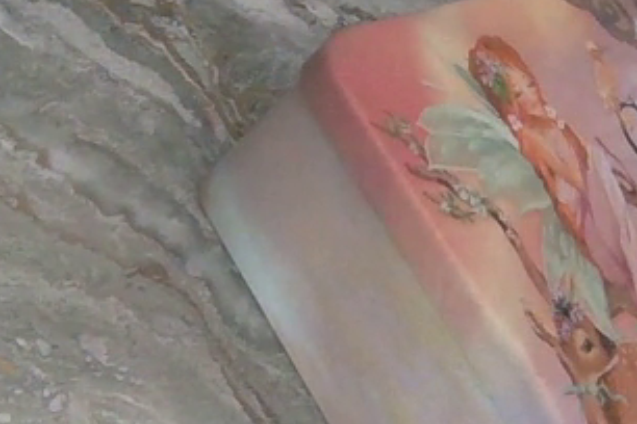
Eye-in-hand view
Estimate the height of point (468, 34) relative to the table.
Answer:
Its height is 86 mm.
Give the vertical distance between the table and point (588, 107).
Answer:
Its height is 85 mm.
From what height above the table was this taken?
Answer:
The camera is at 226 mm.
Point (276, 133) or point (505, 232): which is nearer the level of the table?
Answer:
Point (276, 133) is lower.
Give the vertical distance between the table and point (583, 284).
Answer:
Its height is 86 mm.
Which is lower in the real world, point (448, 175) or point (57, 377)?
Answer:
It's point (57, 377).
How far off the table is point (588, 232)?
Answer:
It's 86 mm up.
